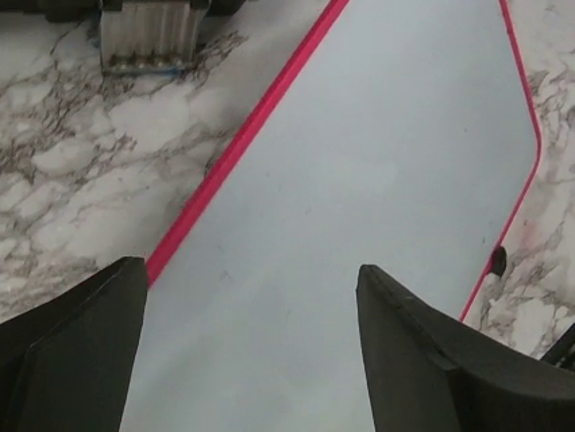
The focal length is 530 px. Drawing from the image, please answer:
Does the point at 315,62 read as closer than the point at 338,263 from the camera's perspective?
Yes

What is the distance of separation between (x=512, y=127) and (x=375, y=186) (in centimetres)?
17.9

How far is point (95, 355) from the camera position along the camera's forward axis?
10.7 centimetres

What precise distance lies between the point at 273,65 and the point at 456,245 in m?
0.196

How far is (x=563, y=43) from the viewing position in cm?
53.6

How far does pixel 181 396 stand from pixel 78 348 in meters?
0.143

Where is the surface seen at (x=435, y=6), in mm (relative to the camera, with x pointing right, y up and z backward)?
(83, 119, -300)

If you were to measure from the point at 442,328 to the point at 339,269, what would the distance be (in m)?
0.200

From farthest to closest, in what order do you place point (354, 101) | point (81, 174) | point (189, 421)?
point (81, 174), point (354, 101), point (189, 421)

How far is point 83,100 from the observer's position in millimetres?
361

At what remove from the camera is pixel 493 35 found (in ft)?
1.178

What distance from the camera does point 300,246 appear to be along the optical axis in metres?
0.269

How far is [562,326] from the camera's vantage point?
500 mm

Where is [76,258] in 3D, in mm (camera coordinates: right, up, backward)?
(-142, -29, -351)

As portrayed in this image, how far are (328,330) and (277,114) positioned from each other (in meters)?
0.133

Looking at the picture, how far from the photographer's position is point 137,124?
37.4 centimetres

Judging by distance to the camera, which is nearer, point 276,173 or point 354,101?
point 276,173

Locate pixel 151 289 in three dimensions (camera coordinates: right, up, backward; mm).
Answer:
(-54, -29, -208)

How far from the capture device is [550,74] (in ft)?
1.721

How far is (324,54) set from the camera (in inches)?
9.74

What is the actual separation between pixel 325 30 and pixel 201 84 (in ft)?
0.561

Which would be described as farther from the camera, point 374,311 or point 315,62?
point 315,62

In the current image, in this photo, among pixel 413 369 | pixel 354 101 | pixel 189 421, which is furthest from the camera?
pixel 354 101
